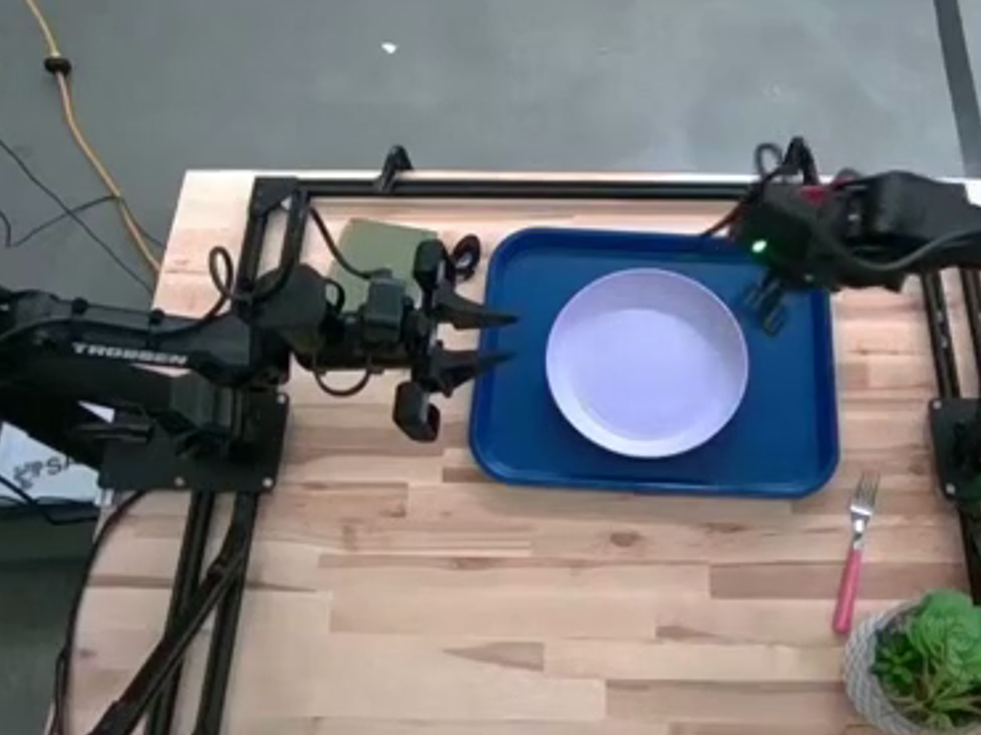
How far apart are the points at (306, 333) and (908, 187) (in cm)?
51.9
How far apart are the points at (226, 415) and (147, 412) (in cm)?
7.8
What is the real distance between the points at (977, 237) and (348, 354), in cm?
55.2
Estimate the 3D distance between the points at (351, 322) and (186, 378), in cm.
24.5
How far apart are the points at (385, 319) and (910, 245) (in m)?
0.437
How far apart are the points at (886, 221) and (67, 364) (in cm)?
74.4
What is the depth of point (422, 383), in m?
0.749
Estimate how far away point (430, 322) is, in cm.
80.5
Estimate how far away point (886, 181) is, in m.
0.676
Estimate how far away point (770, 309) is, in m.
0.829
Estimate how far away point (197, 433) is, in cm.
90.5
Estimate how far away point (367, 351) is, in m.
0.788
